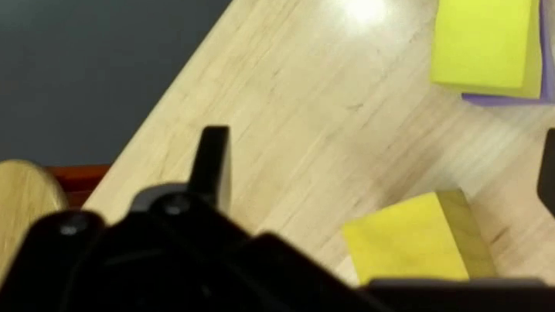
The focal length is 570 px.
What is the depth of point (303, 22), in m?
0.370
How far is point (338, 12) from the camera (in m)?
0.357
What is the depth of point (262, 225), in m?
0.365
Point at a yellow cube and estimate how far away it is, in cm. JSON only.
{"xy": [406, 242], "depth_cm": 26.2}
